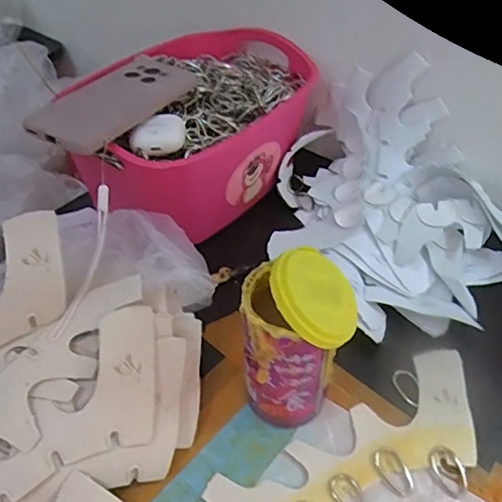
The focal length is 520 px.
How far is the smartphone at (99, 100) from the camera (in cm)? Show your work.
Opposite edges: (23, 126), (195, 77)
Real size across the line of sight ≈ 16.4 cm
Apparent size = √((195 - 23)² + (126 - 77)²) = 179 px
Depth = focal length · real size / apparent size = 520 · 16.4 / 179 = 47.6 cm
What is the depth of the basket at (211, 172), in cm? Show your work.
Opposite edges: (266, 30), (144, 210)
Real size across the line of sight ≈ 23.7 cm
Apparent size = √((266 - 144)² + (210 - 30)²) = 217 px
Depth = focal length · real size / apparent size = 520 · 23.7 / 217 = 56.8 cm
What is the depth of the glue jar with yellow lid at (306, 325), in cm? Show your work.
Opposite edges: (293, 248), (307, 422)
Real size across the line of sight ≈ 12.1 cm
Apparent size = √((307 - 293)² + (422 - 248)²) = 175 px
Depth = focal length · real size / apparent size = 520 · 12.1 / 175 = 36.0 cm
